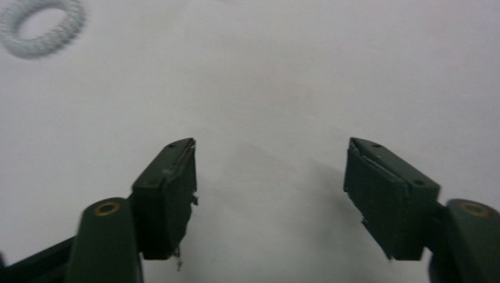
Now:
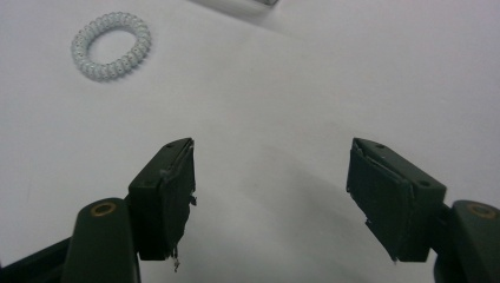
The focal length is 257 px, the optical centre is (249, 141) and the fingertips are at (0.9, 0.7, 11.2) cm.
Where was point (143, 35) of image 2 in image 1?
[74, 10]
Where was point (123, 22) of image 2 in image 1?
[55, 0]
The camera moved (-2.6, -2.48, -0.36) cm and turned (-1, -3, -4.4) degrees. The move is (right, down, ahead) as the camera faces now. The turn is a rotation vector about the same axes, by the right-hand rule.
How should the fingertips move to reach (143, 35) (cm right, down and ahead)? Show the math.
Match in image 1: (74, 10)
Lens distortion: small
Corrected for the turn = (74, 10) rotated by (1, 3, 4.4) degrees = (102, -4)
Disparity in x = 102 − 143 = -41 px
Pixels from centre = 102 − 249 = -147 px
Depth = (focal length × move right − pixels from centre × move ahead) ÷ disparity = (257 × (-2.6) − (-147) × (-0.36)) ÷ (-41) = (-668.2 − 52.92) ÷ (-41) = -721.12 ÷ (-41) = 17.6 cm
Right of the camera = (x − centre x) × depth ÷ focal length = (143 − 249) × 17.6 ÷ 257 = -7.3 cm
Down from the camera = (y − centre y) × depth ÷ focal length = (35 − 141) × 17.6 ÷ 257 = -7.3 cm
Offset = (right, down, depth) − fingertips = (-7.3, -7.3, 17.6) − (0.9, 0.7, 11.2) = (-8.2, -8.0, 6.4) cm
Between the fingers? no
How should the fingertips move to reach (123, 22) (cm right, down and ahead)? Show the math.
Match in image 1: (55, 0)
Lens distortion: small
Corrected for the turn = (55, 0) rotated by (1, 3, 4.4) degrees = (85, -14)
Disparity in x = 85 − 123 = -38 px
Pixels from centre = 85 − 249 = -164 px
Depth = (focal length × move right − pixels from centre × move ahead) ÷ disparity = (257 × (-2.6) − (-164) × (-0.36)) ÷ (-38) = (-668.2 − 59.04) ÷ (-38) = -727.24 ÷ (-38) = 19.1 cm
Right of the camera = (x − centre x) × depth ÷ focal length = (123 − 249) × 19.1 ÷ 257 = -9.4 cm
Down from the camera = (y − centre y) × depth ÷ focal length = (22 − 141) × 19.1 ÷ 257 = -8.8 cm
Offset = (right, down, depth) − fingertips = (-9.4, -8.8, 19.1) − (0.9, 0.7, 11.2) = (-10.3, -9.5, 7.9) cm
Between the fingers? no
